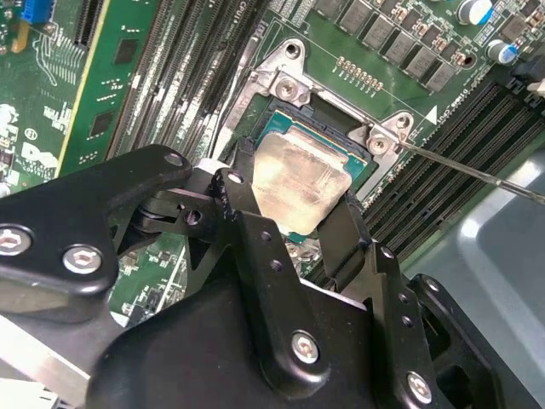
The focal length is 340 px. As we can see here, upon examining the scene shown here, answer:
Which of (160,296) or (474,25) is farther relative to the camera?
(160,296)

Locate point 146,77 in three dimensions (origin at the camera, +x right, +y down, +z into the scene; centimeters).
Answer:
(-4.9, -4.9, 13.2)

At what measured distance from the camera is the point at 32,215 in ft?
0.206

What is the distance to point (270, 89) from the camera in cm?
13.5

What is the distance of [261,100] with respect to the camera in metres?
0.139

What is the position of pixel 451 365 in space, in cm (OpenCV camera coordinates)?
(5.0, 4.5, 9.3)

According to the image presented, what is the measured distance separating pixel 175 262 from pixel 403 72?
14.8 centimetres

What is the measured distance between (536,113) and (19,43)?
7.99 inches

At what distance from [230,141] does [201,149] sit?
14 millimetres

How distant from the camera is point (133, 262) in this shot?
0.192 m

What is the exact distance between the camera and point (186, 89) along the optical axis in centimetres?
13.6

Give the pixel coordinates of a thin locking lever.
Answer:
(477, 173)

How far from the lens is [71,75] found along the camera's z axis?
0.442 feet

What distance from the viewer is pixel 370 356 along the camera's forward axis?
0.253ft

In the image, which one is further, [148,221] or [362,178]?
[362,178]

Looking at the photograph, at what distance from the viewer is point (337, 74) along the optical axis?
133 mm

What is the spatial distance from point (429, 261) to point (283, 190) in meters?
0.097
